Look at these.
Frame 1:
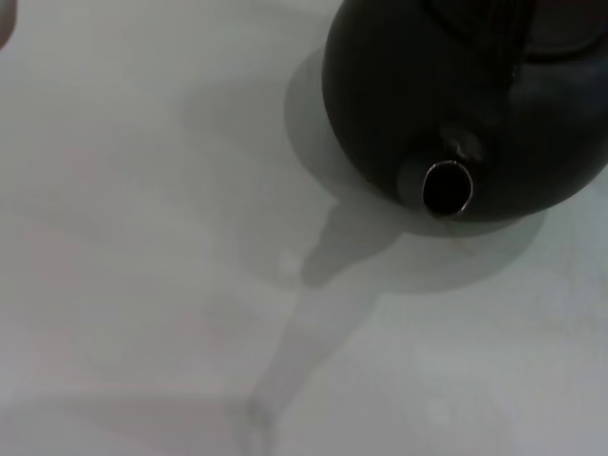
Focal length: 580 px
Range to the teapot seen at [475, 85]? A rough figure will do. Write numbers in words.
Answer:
Two hundred millimetres.
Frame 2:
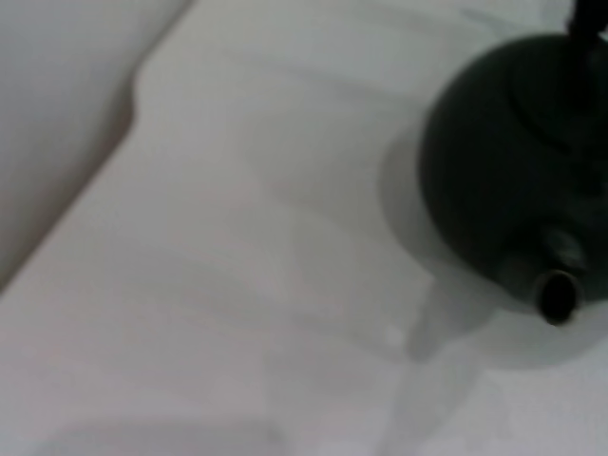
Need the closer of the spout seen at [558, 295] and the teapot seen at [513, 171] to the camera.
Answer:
The spout.
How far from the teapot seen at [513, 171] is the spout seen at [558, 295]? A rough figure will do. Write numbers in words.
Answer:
Fifty-seven millimetres.
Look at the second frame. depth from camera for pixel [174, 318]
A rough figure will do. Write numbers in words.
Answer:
Two hundred eighty-four millimetres.
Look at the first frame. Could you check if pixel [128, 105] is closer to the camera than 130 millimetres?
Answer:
No.
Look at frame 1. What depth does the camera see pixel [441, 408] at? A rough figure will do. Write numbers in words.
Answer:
Two hundred twenty-seven millimetres.
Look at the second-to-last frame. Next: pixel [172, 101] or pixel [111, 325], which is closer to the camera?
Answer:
Pixel [111, 325].
